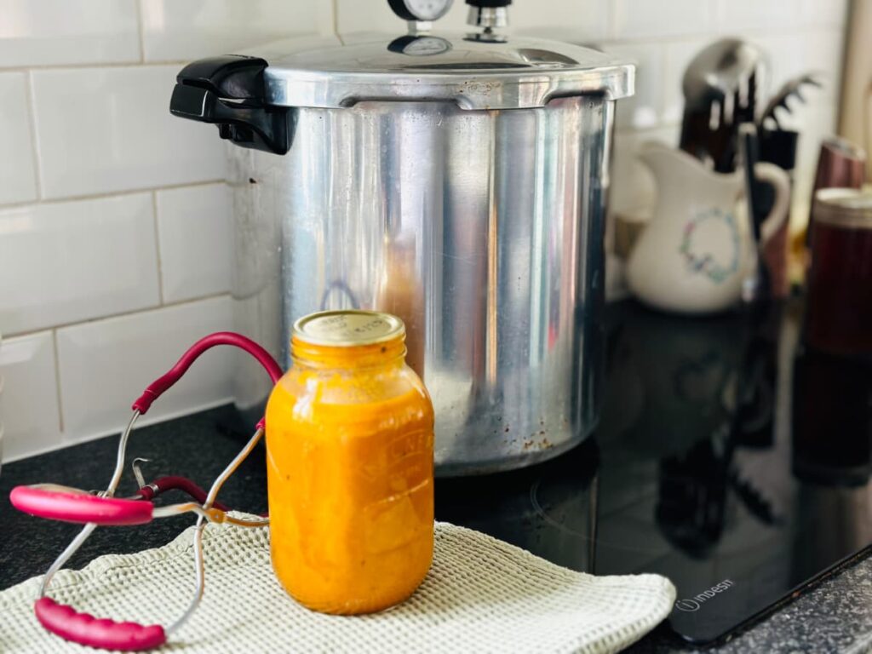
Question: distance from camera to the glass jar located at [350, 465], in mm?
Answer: 1001 mm

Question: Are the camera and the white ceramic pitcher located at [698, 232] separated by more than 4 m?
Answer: No

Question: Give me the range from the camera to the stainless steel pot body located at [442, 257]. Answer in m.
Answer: 1.155 m

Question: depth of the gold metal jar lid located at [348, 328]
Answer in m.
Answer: 1.023 m

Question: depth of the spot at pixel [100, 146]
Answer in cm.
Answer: 128.8 cm

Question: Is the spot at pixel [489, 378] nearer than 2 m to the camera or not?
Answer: Yes

